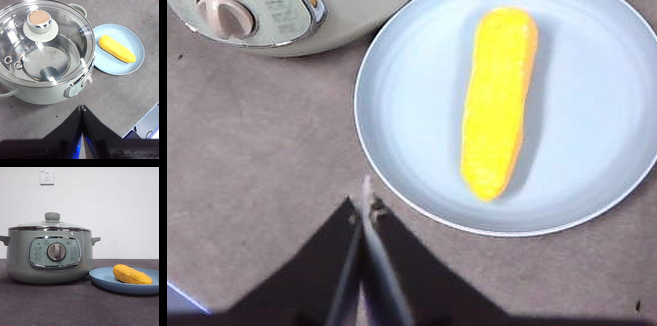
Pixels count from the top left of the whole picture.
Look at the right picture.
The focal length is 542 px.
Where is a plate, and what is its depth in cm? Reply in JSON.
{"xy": [608, 47], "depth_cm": 36.9}
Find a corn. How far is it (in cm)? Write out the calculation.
Pixel: (499, 104)
Opposite edges: (482, 201), (510, 7)
Size in the image = √((510 - 482)² + (201 - 7)²) = 196 px
Real size ≈ 13.1 cm
Depth = focal length × real size / size in the image = 542 × 13.1 / 196 = 36.2 cm
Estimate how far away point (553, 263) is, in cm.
32.0
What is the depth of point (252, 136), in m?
0.415
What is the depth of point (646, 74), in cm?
34.7
